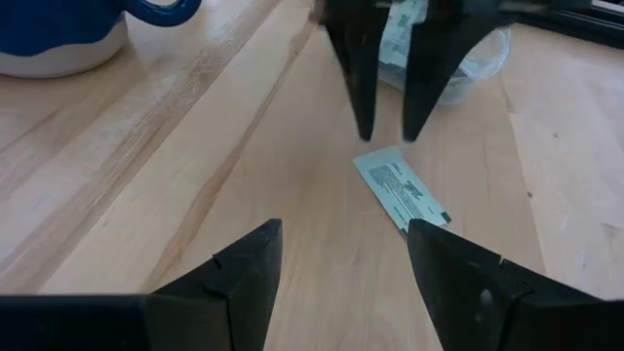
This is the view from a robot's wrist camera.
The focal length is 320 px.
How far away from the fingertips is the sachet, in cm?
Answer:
9.6 centimetres
